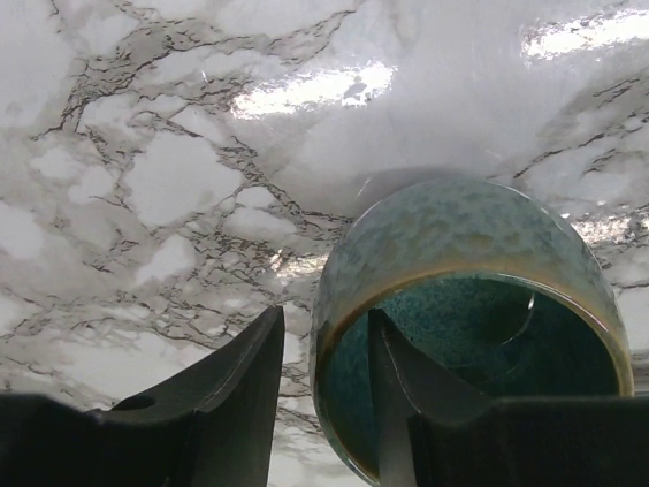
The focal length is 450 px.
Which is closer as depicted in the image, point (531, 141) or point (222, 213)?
point (531, 141)

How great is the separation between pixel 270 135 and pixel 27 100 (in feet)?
0.375

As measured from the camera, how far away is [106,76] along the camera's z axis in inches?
7.86

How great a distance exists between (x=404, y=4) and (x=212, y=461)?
0.537 ft

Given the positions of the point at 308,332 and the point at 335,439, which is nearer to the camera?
the point at 335,439

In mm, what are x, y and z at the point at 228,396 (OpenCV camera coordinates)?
(-17, 28, 82)

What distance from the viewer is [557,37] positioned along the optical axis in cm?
16.2

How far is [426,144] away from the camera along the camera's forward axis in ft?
0.607

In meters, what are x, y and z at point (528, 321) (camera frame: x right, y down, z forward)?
(0.086, 0.033, 0.185)

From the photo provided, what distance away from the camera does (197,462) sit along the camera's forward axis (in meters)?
0.067

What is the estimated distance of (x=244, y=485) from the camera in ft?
0.311

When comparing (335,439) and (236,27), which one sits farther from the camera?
(236,27)

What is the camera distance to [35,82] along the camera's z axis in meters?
0.207

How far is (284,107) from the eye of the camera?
19.0cm

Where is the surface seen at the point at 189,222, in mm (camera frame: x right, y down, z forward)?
(-65, -10, 219)

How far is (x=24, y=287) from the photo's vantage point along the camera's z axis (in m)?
0.253

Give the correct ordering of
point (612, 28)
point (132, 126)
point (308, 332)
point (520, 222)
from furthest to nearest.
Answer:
point (308, 332) > point (132, 126) > point (612, 28) > point (520, 222)

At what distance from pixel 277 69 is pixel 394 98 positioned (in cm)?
4.8

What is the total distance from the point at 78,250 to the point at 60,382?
97 mm

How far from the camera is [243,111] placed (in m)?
0.194

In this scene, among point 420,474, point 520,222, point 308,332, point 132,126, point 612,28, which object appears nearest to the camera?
point 420,474

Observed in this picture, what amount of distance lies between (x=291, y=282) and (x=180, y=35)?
0.384 ft

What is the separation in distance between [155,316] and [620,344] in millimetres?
214
